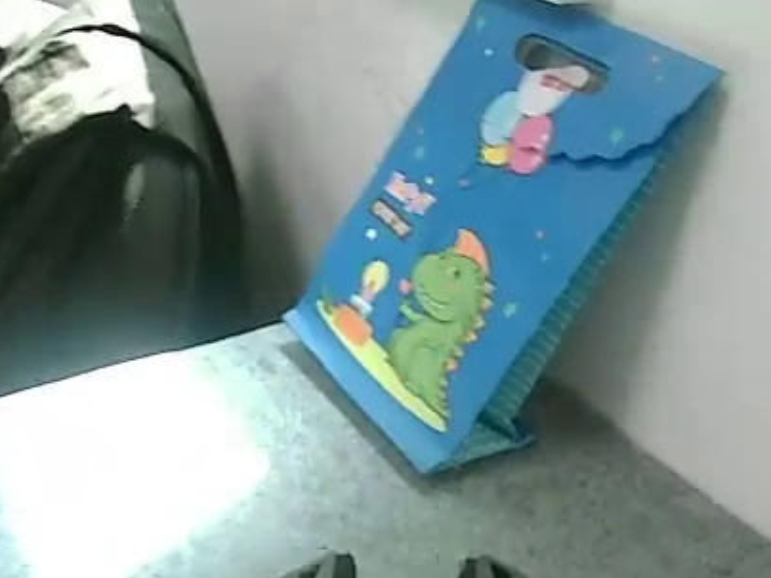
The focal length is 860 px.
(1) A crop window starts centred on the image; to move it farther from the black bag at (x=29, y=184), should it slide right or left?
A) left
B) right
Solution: B)
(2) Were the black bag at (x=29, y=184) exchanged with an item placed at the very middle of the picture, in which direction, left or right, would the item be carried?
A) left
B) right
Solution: A)
